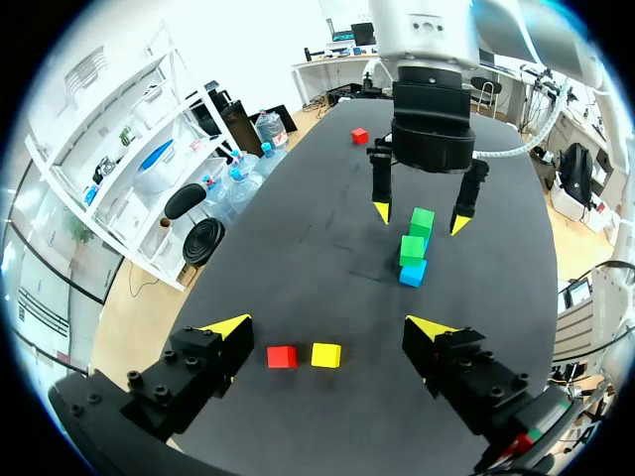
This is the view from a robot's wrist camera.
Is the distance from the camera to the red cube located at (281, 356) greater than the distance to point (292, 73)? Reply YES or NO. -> NO
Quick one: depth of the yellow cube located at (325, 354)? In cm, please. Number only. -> 23.0
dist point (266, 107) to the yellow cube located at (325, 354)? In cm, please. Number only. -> 271.3
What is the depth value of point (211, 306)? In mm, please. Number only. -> 335
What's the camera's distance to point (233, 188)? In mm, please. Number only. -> 1162
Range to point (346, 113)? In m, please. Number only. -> 0.621
